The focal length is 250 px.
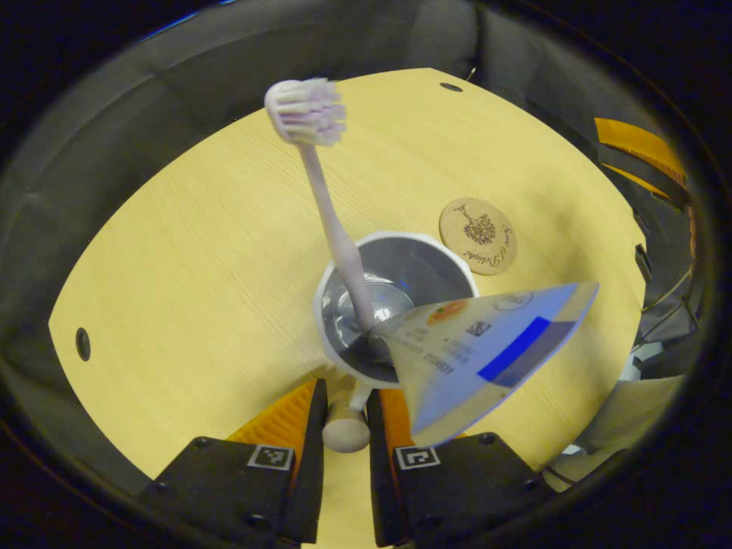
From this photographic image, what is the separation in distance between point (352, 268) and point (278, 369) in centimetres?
14.4

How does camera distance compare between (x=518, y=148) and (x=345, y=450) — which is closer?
(x=345, y=450)

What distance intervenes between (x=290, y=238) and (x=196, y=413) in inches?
9.09

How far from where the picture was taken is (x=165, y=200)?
22.7 cm

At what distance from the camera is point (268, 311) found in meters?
0.203

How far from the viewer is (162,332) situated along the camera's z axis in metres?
0.184

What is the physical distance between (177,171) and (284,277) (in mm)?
258

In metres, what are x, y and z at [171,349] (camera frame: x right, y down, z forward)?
(-0.198, 0.088, 0.181)

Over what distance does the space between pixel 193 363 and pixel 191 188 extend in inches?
9.40

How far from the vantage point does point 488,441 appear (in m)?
0.065

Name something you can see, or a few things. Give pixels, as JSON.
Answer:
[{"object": "cup", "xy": [396, 305]}]

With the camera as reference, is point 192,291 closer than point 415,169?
Yes

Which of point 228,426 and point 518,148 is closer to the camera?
point 228,426

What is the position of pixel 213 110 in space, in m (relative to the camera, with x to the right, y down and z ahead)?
(-0.265, -0.349, 0.280)

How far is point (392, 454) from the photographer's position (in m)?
0.068

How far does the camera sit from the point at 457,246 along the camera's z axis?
228 mm

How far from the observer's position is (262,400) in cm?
17.8

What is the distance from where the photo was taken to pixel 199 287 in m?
0.202
